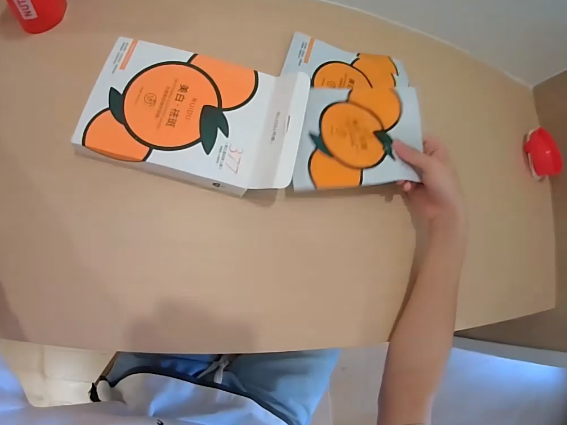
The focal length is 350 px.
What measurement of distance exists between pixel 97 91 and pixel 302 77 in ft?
0.73

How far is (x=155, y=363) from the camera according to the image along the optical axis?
496 mm

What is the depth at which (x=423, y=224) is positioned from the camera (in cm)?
43.0

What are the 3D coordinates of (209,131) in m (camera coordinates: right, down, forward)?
(-0.077, -0.086, 0.352)

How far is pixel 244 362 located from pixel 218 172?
14.75 inches

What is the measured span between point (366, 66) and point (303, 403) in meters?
0.56

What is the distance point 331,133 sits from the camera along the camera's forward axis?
39.1cm

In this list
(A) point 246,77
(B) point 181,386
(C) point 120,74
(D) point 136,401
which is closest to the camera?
(C) point 120,74

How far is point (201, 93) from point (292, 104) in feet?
0.33

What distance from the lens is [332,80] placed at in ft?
1.43

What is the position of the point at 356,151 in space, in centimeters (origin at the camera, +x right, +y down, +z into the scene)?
(8.5, -7.1, 39.3)

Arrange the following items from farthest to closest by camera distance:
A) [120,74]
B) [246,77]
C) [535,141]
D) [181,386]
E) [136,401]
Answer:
[535,141], [181,386], [136,401], [246,77], [120,74]

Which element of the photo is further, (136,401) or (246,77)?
(136,401)

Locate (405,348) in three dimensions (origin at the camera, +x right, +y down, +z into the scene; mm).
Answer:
(148, 160, 376)

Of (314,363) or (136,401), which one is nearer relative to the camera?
(136,401)

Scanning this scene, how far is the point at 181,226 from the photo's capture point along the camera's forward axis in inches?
13.78

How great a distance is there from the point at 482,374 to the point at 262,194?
1.86m

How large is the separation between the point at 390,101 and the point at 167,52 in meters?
0.29

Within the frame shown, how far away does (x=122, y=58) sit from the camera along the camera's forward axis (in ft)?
1.08

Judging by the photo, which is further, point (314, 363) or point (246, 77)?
point (314, 363)

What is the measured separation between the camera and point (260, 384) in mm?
537

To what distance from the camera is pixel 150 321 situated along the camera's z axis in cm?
33.0

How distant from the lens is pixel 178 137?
1.111 ft
